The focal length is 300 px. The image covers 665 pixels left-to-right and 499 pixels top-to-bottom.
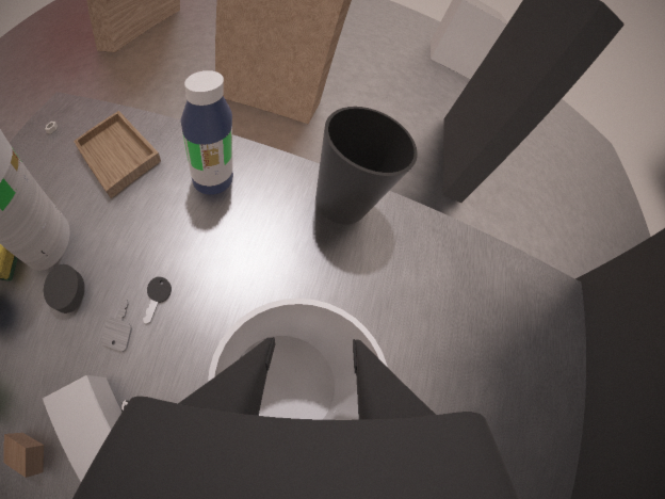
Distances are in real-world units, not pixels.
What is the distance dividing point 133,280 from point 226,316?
9.4cm

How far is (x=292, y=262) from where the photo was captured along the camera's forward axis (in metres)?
0.278

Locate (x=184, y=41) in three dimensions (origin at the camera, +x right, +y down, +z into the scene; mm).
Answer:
(-1085, -1524, 1664)

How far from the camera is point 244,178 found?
0.304 meters

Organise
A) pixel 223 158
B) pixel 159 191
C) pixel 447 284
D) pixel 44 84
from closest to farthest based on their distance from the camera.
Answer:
pixel 223 158, pixel 159 191, pixel 447 284, pixel 44 84

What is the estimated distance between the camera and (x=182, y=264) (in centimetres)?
25.0

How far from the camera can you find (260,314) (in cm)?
14.8

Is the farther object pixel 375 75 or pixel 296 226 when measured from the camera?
pixel 375 75

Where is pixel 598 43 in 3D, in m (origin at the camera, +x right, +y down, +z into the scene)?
(0.934, -0.725, 0.584)

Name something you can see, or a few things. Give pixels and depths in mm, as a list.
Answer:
- cap [64,289]: 194 mm
- key [157,295]: 229 mm
- bottle [208,132]: 214 mm
- cup [367,149]: 290 mm
- block [82,418]: 142 mm
- mug [301,357]: 239 mm

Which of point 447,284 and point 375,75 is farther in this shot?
point 375,75

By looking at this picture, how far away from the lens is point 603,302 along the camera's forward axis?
1.057 ft

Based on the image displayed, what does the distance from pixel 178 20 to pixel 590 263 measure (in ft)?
12.628

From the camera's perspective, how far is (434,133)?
1764 millimetres

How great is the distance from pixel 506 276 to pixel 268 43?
4.413 feet

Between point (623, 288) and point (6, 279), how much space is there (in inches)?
30.16

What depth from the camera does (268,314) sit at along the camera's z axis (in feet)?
0.513

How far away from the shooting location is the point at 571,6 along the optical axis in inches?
24.31
